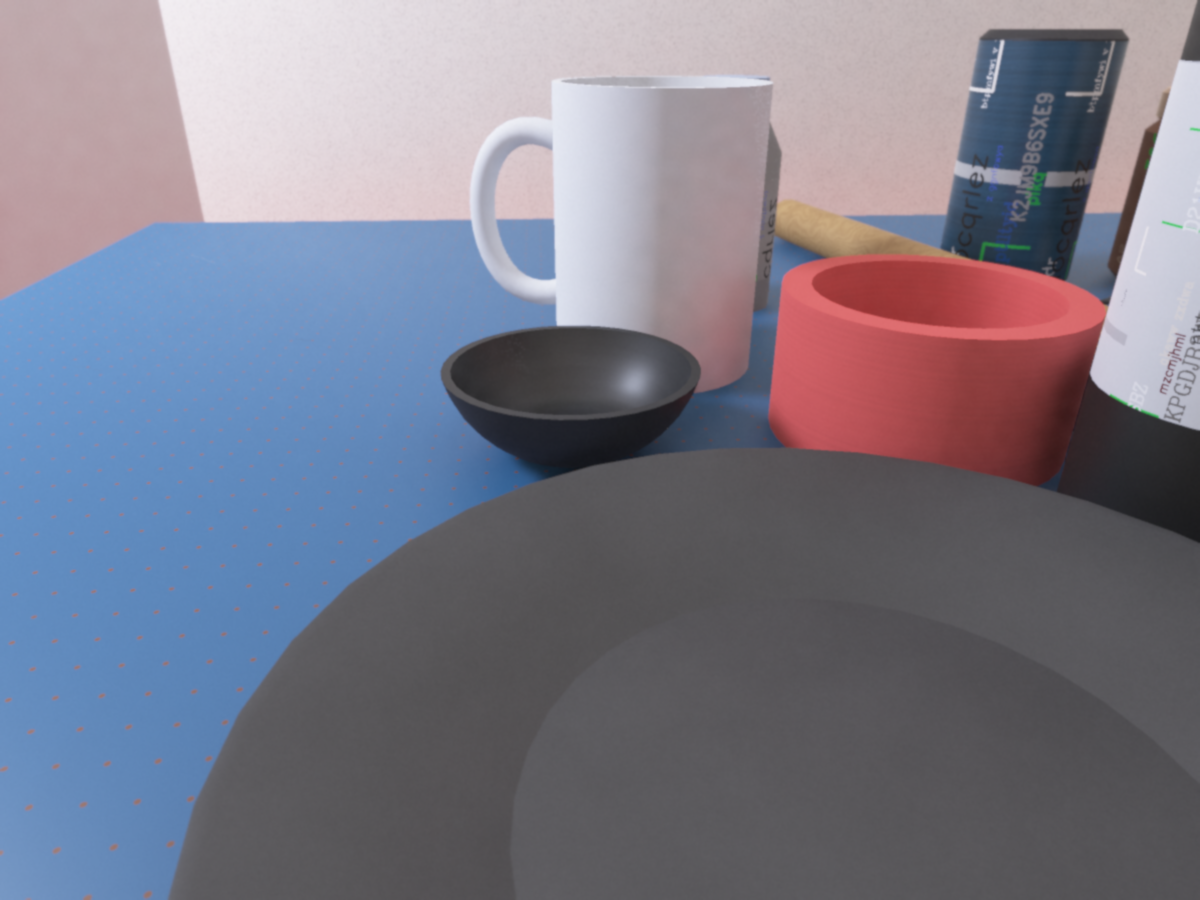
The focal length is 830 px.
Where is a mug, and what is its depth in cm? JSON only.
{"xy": [646, 209], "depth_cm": 27.9}
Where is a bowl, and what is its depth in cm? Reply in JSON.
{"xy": [571, 386], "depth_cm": 29.4}
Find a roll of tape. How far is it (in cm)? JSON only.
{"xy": [929, 370], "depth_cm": 22.6}
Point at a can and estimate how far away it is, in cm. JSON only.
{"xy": [1031, 145], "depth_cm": 40.0}
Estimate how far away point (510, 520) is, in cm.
19.4
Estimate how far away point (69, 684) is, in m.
0.171
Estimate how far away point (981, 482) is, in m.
0.208
